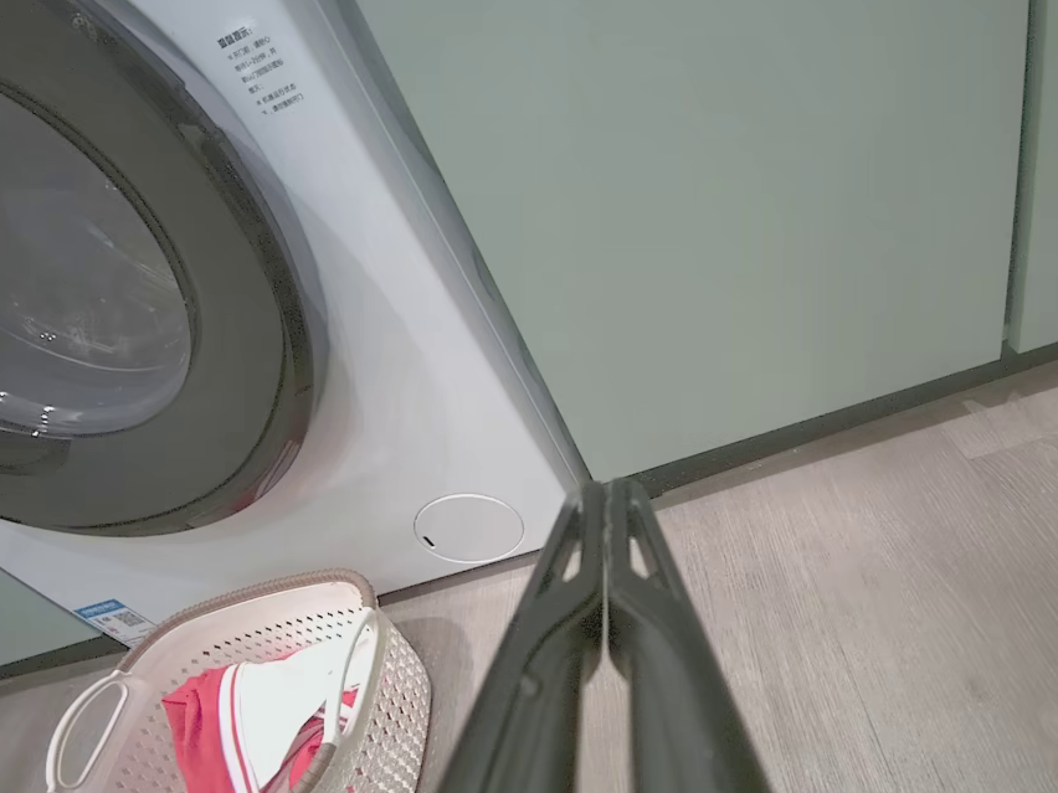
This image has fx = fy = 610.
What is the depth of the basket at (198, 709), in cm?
56.6
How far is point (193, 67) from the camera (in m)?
0.364
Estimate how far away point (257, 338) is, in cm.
45.0
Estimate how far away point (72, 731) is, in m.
0.541
